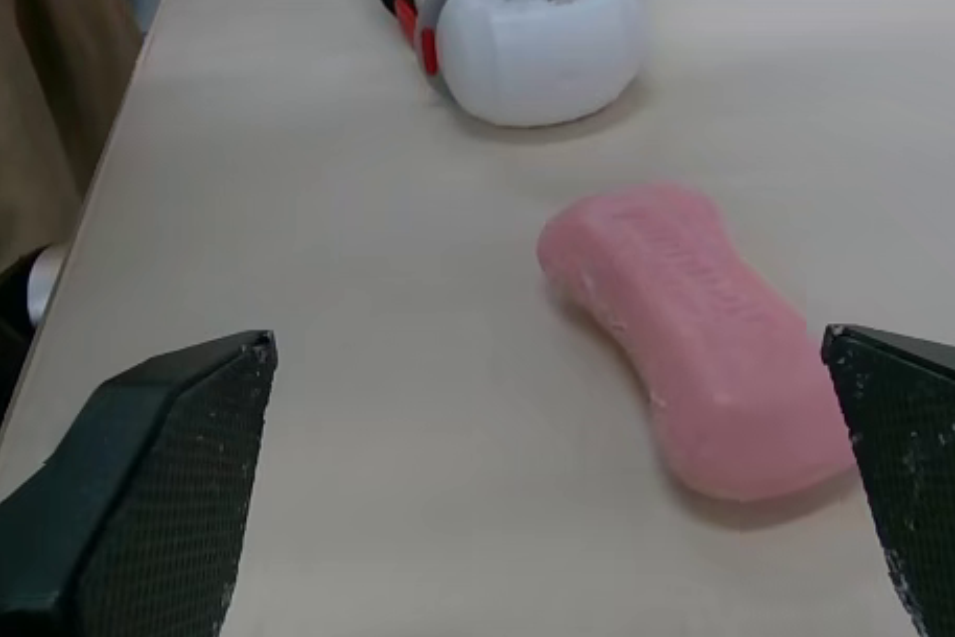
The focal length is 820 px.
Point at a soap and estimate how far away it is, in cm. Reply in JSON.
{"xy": [749, 420], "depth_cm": 15.4}
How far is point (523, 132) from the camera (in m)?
0.264
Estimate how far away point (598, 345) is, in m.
0.200
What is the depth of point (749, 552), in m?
0.156
